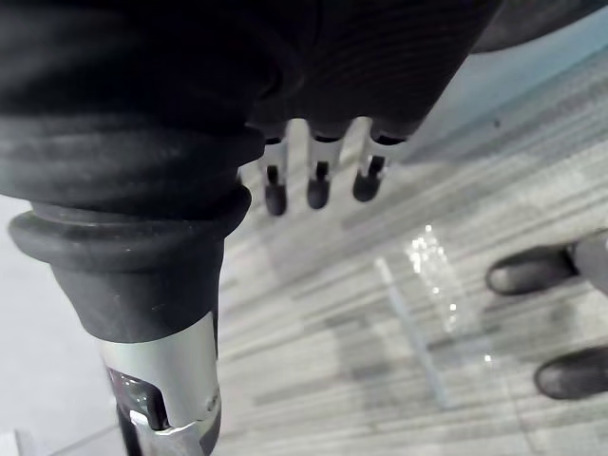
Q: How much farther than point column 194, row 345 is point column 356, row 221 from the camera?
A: Around 53.8 centimeters
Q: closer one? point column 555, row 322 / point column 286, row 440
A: Point column 555, row 322
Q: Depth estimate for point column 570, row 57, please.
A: Around 43.6 centimeters
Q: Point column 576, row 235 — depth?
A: Around 43.3 centimeters
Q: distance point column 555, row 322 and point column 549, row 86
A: Around 37.7 centimeters
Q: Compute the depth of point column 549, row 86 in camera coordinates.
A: Around 45.0 centimeters
